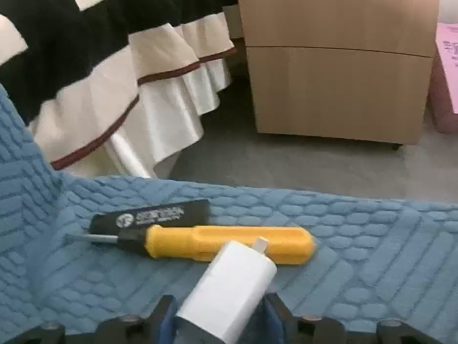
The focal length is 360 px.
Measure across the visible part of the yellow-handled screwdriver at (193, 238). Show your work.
Real size ≈ 1.9 cm
Opposite edges: (193, 227), (193, 259)
Size in pixels = 259 − 227 = 32 px
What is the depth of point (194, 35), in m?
0.59
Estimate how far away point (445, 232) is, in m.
0.19
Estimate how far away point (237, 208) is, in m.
0.24
